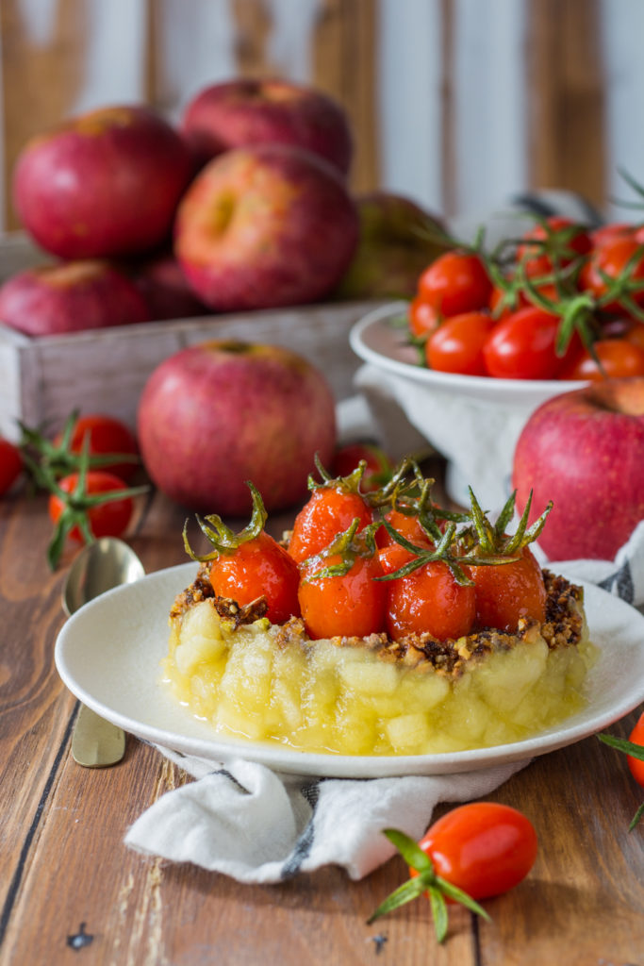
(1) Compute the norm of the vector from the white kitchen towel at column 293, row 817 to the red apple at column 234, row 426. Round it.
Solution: about 11 inches
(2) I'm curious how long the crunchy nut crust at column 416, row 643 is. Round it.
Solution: about 5 inches
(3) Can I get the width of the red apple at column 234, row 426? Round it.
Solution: about 3 inches
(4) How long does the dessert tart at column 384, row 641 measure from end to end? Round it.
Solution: about 5 inches
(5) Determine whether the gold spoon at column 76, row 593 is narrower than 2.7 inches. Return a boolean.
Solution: true
